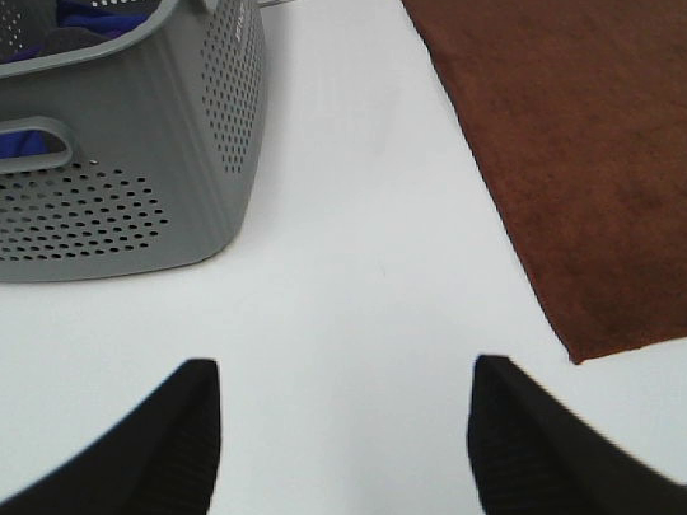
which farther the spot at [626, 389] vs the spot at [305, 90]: The spot at [305, 90]
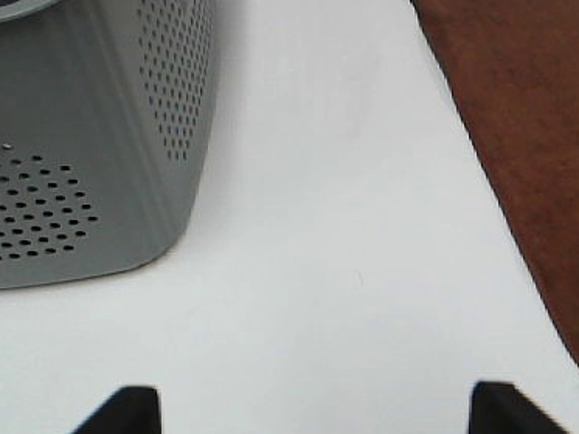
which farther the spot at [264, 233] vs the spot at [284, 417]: The spot at [264, 233]
